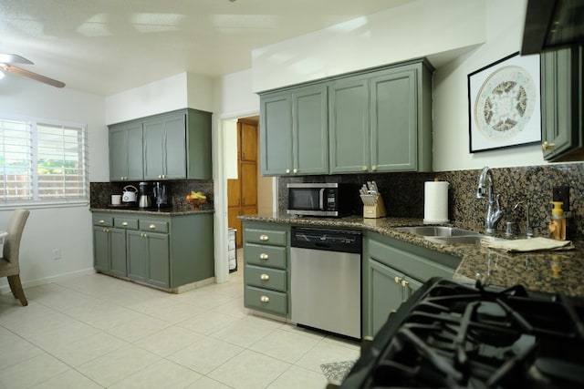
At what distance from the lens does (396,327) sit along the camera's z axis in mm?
631

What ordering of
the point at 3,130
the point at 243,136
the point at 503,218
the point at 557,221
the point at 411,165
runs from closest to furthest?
the point at 557,221, the point at 503,218, the point at 411,165, the point at 3,130, the point at 243,136

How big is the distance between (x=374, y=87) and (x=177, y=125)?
99.0 inches

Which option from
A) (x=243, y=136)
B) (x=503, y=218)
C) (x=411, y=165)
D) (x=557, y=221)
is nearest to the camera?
(x=557, y=221)

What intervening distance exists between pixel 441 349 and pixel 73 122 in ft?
17.6

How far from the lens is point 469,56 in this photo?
2.36 meters

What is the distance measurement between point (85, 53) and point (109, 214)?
210 centimetres

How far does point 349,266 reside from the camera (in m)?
2.47

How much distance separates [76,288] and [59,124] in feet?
7.26

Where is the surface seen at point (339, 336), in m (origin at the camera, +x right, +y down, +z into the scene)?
(0.39, 1.16, 2.63)

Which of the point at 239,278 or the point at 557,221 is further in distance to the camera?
the point at 239,278

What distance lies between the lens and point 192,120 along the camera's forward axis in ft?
13.0

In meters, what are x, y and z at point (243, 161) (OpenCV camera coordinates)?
(-0.90, -0.60, 5.89)

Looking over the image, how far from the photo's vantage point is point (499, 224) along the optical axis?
206cm

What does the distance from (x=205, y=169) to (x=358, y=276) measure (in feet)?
8.21

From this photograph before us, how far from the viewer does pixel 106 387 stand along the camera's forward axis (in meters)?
2.00

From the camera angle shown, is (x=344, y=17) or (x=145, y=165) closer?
(x=344, y=17)

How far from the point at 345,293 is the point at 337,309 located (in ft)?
0.50

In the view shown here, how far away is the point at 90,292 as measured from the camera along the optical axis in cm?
383

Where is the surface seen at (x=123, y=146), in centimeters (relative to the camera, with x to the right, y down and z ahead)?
(-245, -70, 468)

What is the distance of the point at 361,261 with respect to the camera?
2.44 m

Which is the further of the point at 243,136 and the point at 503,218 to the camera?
the point at 243,136

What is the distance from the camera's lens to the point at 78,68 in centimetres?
372
